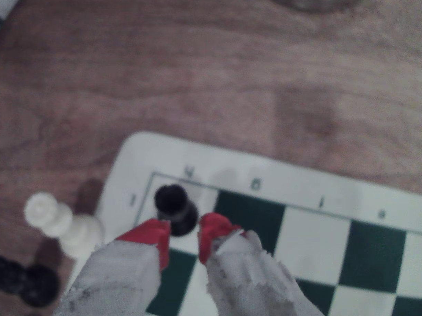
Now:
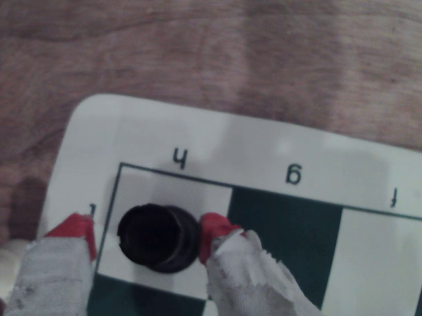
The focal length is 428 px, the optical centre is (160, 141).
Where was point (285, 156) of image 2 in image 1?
[252, 174]
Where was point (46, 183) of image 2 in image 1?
[104, 182]
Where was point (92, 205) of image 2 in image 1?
[133, 195]
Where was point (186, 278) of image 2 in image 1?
[185, 241]
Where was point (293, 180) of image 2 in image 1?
[255, 188]
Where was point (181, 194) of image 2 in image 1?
[188, 192]
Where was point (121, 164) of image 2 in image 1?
[153, 173]
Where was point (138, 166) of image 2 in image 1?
[163, 174]
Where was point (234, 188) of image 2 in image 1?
[219, 190]
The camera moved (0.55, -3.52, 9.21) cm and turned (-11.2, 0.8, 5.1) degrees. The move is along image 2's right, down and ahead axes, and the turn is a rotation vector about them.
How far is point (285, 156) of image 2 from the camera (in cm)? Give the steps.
Match in image 1: (252, 174)
Lens distortion: too large to triangulate
Depth by eye ≈ 13.1 cm
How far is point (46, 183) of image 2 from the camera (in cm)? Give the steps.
Match in image 1: (104, 182)
Lens distortion: too large to triangulate
Depth by eye ≈ 14.4 cm
